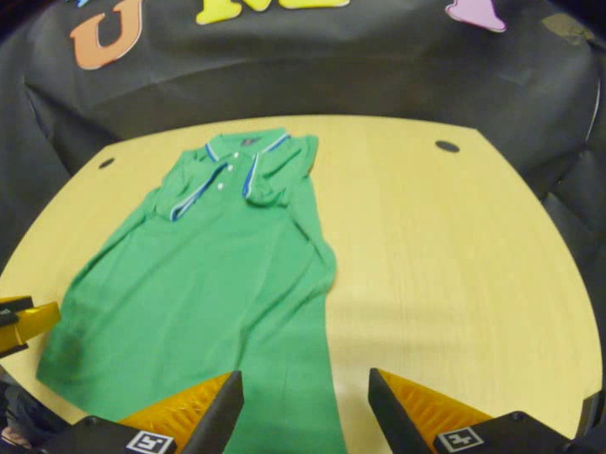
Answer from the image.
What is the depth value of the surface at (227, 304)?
approximately 251 mm

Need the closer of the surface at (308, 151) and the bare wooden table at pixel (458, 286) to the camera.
the bare wooden table at pixel (458, 286)

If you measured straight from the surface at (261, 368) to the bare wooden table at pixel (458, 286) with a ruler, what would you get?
approximately 222 mm

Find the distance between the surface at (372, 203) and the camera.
approximately 361 mm

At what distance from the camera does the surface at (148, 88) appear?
approximately 551 mm

